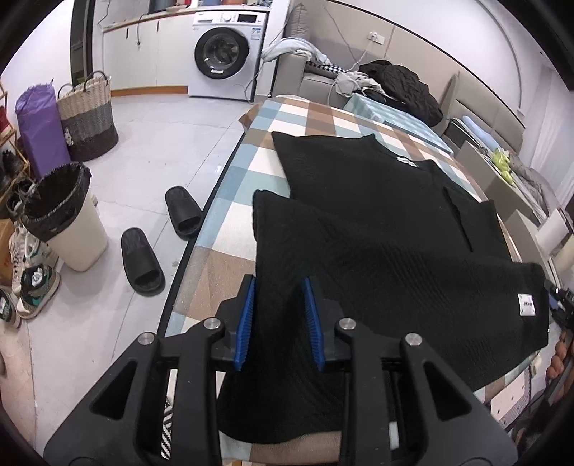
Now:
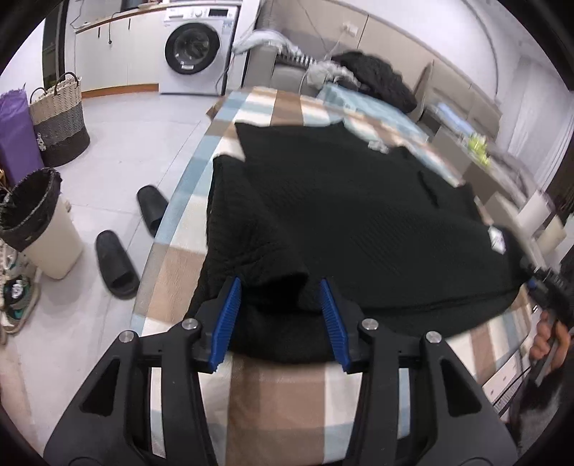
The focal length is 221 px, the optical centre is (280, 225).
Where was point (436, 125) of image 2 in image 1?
[461, 139]
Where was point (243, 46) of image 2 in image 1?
[272, 53]
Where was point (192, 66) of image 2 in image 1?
[222, 71]
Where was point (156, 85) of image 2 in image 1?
[185, 87]
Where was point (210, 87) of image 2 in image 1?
[239, 92]
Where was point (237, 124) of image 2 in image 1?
[273, 135]
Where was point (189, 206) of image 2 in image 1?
[230, 214]
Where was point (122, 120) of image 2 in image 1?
[151, 121]
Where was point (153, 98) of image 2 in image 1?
[182, 100]
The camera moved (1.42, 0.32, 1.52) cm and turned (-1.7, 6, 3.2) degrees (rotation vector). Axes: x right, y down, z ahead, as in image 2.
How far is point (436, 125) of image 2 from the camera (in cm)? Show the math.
In image 1: (461, 139)
Lens distortion: too large to triangulate
Estimated depth ≈ 203.5 cm
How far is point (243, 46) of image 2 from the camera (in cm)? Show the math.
In image 1: (272, 53)
Lens distortion: too large to triangulate
Estimated depth ≈ 130.2 cm
